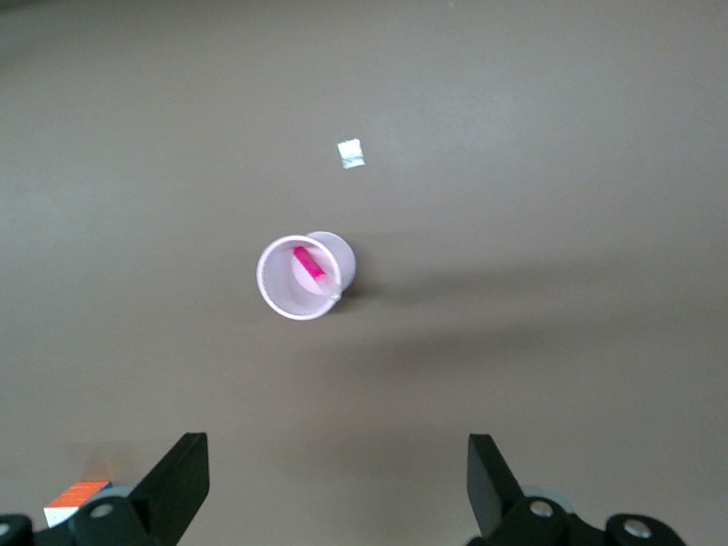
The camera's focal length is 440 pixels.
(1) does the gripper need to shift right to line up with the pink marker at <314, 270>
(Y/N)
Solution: N.
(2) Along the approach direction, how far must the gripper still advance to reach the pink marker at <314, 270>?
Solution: Roughly 32.8 centimetres.
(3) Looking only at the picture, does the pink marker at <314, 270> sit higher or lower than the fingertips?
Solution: Higher.
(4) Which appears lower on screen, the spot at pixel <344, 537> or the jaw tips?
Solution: The spot at pixel <344, 537>.
